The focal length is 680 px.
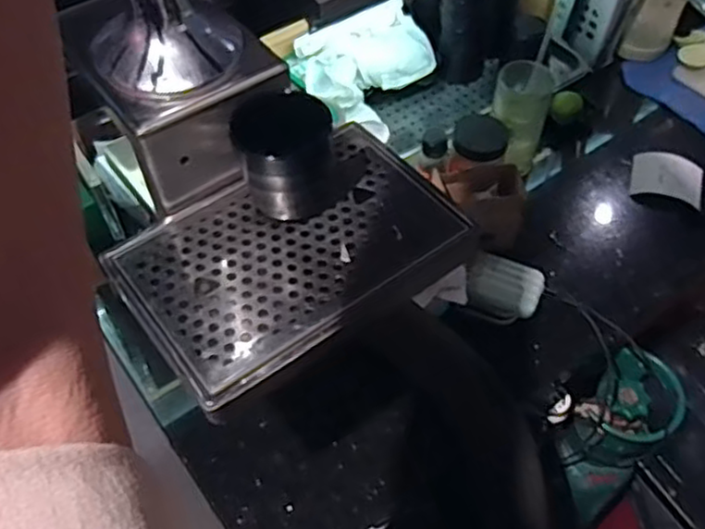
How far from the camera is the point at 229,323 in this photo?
1.598 feet

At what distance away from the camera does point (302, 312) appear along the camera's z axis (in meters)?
0.493

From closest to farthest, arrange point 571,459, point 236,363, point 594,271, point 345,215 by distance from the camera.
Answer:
1. point 236,363
2. point 345,215
3. point 594,271
4. point 571,459

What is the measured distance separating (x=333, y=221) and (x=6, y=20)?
43.1cm

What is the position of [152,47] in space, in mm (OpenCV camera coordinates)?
(-147, -159, 500)

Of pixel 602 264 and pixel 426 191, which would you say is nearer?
pixel 426 191

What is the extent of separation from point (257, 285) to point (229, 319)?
0.115 feet

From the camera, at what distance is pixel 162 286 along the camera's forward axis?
509 millimetres

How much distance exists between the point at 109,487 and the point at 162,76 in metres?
0.434

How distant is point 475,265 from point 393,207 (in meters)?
0.275

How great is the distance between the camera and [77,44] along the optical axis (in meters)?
0.529

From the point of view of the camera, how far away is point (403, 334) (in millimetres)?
729

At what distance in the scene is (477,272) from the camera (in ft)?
2.592

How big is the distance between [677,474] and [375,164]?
73.8 centimetres

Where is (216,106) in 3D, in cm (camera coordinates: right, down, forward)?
(-10.3, -12.0, 51.8)

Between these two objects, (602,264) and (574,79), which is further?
(574,79)

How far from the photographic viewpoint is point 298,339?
0.480 metres

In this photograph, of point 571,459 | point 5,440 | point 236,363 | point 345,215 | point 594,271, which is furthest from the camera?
point 571,459

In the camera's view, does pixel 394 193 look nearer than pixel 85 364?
No

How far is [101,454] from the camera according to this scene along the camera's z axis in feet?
0.398

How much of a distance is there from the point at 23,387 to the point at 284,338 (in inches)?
14.32

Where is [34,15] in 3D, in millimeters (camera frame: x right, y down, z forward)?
(-60, -47, 130)

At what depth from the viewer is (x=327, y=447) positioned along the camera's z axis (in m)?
0.696
